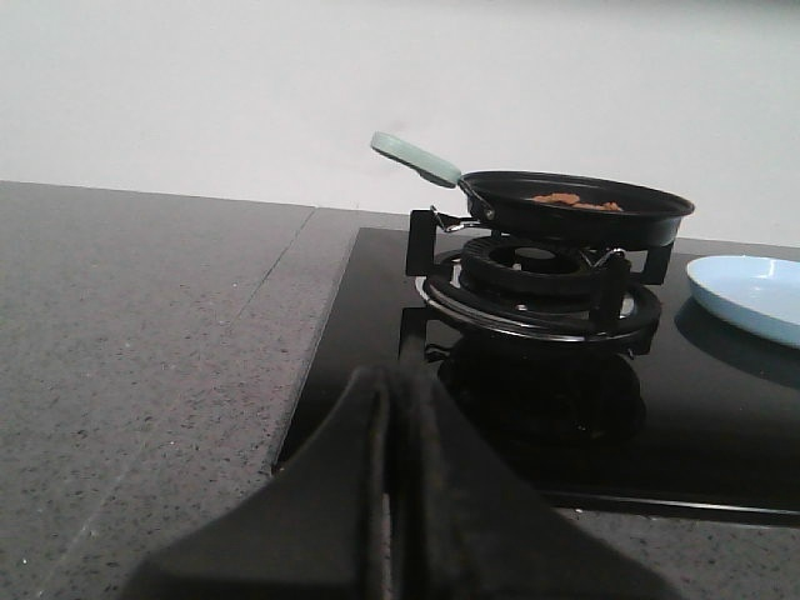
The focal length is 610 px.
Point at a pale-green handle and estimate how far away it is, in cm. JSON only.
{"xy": [415, 160], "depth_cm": 38.7}
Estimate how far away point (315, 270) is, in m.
0.516
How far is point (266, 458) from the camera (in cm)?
26.9
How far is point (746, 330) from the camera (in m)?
0.431
